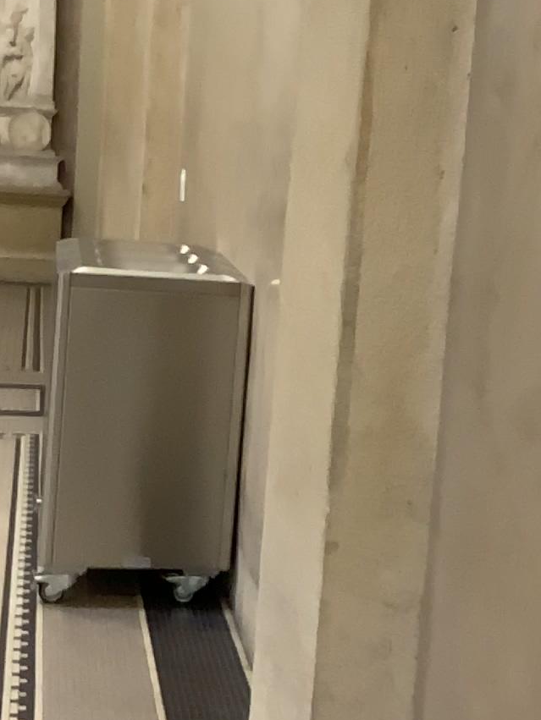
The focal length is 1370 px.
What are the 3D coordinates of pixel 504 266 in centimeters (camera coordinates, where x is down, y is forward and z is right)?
(-13, 190, 33)

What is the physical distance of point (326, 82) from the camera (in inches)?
85.2

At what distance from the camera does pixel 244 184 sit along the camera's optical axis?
3.91 meters

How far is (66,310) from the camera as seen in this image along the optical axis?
390cm

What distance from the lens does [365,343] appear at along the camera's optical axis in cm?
210

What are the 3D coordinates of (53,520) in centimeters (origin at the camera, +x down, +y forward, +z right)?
(47, 403, -64)

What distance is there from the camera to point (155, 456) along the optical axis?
412 centimetres

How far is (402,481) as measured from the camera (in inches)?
85.2

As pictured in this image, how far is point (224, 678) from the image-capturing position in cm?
363

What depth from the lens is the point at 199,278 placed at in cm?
392

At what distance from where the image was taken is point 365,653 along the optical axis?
2200 millimetres
